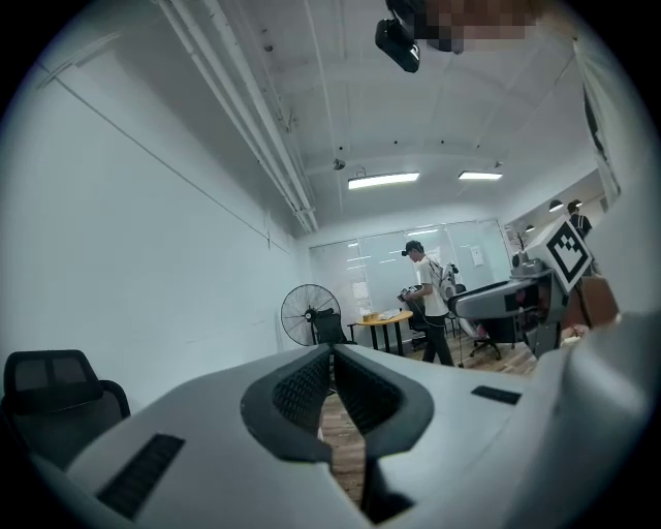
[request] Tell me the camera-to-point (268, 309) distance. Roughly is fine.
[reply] about 1.7 m
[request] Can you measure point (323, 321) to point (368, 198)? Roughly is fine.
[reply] about 2.8 m
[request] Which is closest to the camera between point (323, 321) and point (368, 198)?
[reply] point (323, 321)
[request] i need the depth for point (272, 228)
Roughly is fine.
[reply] about 2.3 m
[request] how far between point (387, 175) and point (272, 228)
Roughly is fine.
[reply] about 2.0 m
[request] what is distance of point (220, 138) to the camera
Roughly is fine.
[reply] about 1.2 m
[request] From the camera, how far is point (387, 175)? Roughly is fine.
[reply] about 2.1 m
